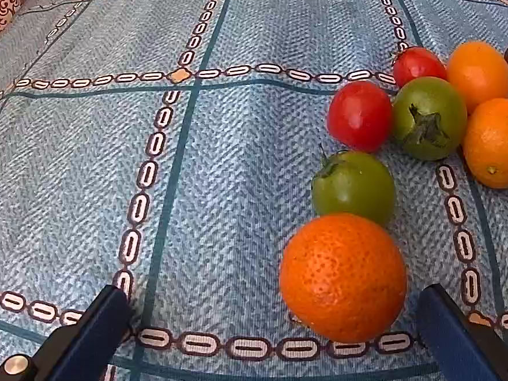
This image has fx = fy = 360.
Determine whether the orange at [342, 268] or the blue patterned cloth is closer to the camera.
[A] the blue patterned cloth [B] the orange
B
how far the blue patterned cloth at [137, 135] from the red round fruit at [358, 119]
[A] 98 millimetres [B] 47 millimetres
A
is the red round fruit at [358, 119] thinner than 10 millimetres across
[A] No [B] Yes
A
